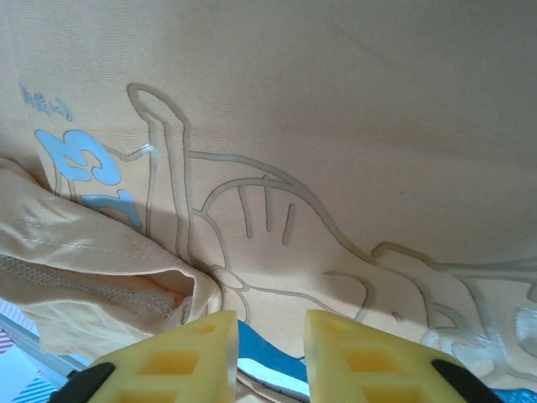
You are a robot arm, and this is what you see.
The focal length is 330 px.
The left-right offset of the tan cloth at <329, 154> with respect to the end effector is 13mm to the right.
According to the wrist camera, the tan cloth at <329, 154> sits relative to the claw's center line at 49mm up.
